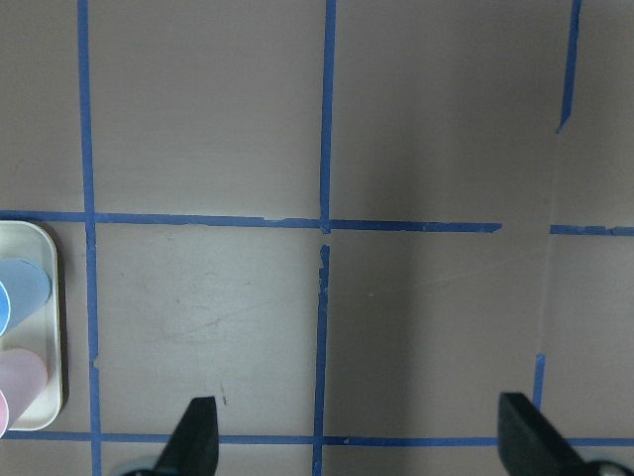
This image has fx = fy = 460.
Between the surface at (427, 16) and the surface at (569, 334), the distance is 14.5 inches.
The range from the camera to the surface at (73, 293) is 18.9 inches.
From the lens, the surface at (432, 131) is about 18.5 inches away.
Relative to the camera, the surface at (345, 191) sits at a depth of 18.7 inches.
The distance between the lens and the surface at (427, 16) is 17.9 inches.
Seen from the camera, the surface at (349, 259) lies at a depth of 19.0 inches.
